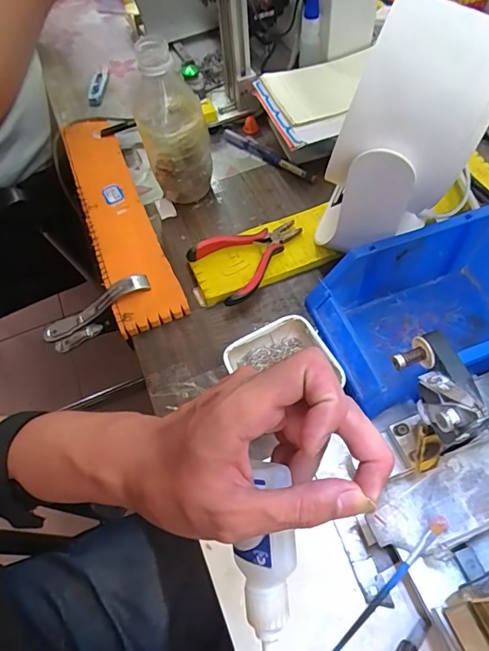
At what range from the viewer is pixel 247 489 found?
0.671ft

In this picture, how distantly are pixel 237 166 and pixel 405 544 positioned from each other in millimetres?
445

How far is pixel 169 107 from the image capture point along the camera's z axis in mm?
458

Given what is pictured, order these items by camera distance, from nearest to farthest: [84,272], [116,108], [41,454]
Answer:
[41,454]
[116,108]
[84,272]

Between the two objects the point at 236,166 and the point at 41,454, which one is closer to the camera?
the point at 41,454

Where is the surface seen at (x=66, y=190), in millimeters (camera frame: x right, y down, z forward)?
(-284, -216, 725)

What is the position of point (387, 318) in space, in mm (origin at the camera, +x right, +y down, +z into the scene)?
(134, -6, 423)

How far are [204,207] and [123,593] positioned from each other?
15.96 inches

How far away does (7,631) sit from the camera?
0.358m

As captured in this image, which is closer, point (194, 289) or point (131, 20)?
point (194, 289)

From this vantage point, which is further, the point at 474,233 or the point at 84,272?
the point at 84,272

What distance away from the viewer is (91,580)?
1.403 ft

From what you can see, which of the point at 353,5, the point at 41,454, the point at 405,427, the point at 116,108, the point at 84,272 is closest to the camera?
the point at 41,454

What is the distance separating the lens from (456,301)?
426 mm

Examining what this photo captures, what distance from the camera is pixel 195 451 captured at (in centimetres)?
19.7

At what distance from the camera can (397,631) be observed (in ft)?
0.992

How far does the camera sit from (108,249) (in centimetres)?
50.4

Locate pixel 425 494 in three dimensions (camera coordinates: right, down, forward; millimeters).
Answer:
(129, 120, 324)

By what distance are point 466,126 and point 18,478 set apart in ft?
1.175

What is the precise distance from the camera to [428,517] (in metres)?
0.316

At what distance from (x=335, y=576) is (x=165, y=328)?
0.254 m

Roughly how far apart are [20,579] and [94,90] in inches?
25.90

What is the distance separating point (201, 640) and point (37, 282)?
61.1cm
